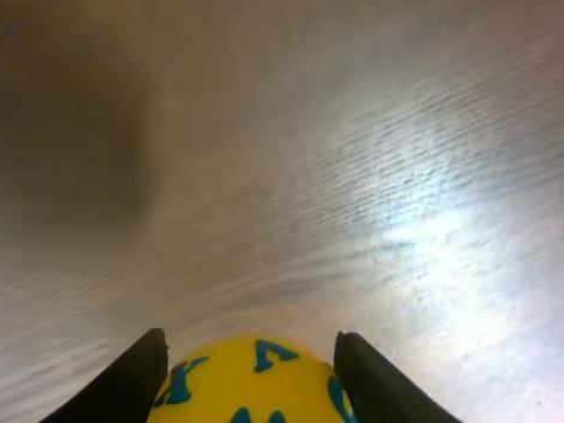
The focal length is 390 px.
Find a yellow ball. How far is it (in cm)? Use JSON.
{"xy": [250, 379], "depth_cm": 8.0}
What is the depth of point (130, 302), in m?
0.168
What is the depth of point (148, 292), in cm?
16.7
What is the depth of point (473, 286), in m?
0.198
